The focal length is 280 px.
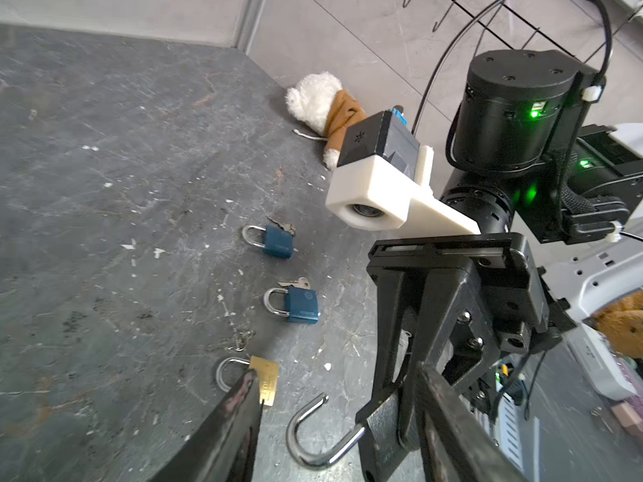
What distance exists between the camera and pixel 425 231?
16.9 centimetres

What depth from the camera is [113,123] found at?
356 millimetres

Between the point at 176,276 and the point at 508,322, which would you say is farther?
the point at 176,276

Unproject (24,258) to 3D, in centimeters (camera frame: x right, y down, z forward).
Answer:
(-22.8, 1.2, 23.4)

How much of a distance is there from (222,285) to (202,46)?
540mm

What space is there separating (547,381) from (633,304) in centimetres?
52.0

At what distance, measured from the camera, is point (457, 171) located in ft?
0.68

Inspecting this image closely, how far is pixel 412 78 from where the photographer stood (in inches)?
23.52

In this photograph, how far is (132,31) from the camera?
0.51 m

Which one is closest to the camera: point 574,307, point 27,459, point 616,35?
point 27,459

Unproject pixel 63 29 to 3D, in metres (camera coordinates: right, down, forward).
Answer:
(-0.381, -0.294, 0.429)

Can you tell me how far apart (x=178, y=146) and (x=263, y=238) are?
6.63 inches

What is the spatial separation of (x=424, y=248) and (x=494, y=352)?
2.72 inches

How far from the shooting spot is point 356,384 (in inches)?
12.19

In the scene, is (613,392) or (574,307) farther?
(613,392)

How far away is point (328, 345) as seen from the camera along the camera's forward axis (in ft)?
1.06

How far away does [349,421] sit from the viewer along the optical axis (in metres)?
0.28
